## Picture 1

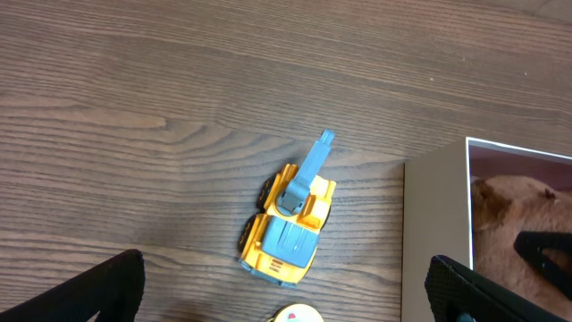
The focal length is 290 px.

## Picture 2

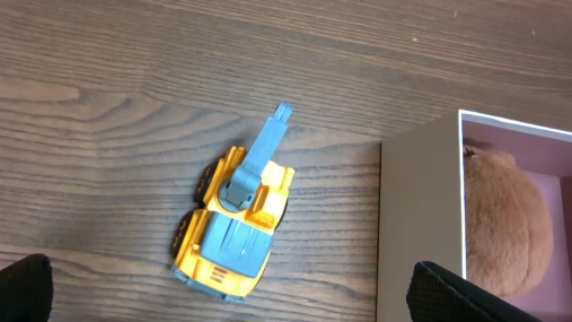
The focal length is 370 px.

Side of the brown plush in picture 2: right.
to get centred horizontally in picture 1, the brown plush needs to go left.
